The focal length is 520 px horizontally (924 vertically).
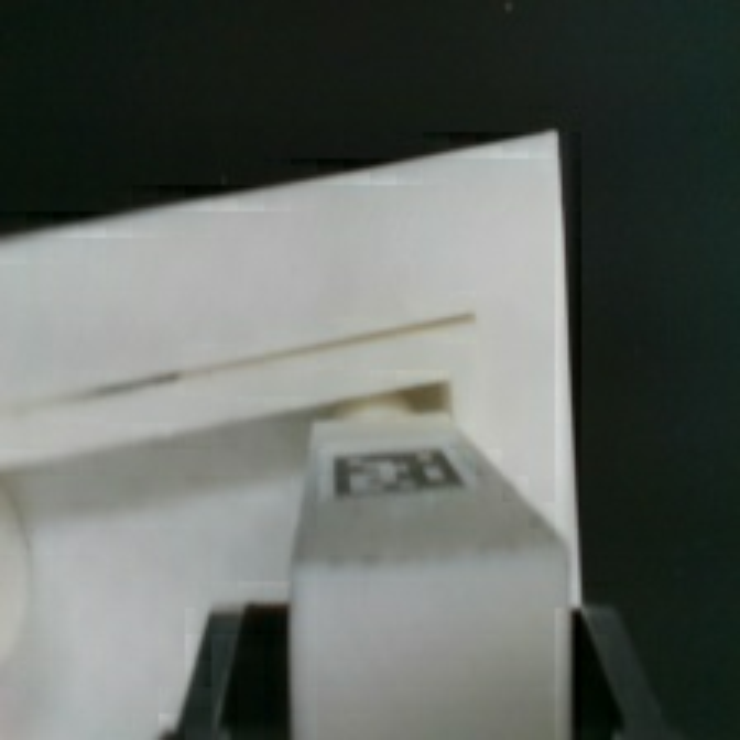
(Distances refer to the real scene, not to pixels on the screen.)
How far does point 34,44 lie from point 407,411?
112 millimetres

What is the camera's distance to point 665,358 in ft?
0.476

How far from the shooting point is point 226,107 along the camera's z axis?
13.8 cm

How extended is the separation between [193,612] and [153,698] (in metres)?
0.019

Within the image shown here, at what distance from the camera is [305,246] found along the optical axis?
0.112m

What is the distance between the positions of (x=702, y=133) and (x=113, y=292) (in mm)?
149

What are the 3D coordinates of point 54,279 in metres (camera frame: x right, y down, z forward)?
(-0.069, -0.010, 0.112)

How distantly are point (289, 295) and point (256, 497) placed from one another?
46mm

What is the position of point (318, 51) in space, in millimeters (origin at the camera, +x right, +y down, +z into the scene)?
(-15, -46, 137)

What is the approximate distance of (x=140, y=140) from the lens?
139 millimetres

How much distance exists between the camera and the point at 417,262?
113 millimetres

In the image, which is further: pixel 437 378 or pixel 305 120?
pixel 305 120

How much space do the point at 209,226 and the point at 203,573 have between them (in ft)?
0.205

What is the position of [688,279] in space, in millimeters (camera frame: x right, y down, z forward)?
(86, -13, 143)

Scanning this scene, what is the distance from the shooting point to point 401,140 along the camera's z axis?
13.9 cm

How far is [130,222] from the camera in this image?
11.2 cm

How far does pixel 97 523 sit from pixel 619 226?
0.494 ft

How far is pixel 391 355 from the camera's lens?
115 millimetres

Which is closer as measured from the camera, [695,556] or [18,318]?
[18,318]

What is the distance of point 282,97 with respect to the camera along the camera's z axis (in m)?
0.138

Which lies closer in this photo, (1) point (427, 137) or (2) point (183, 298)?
(2) point (183, 298)
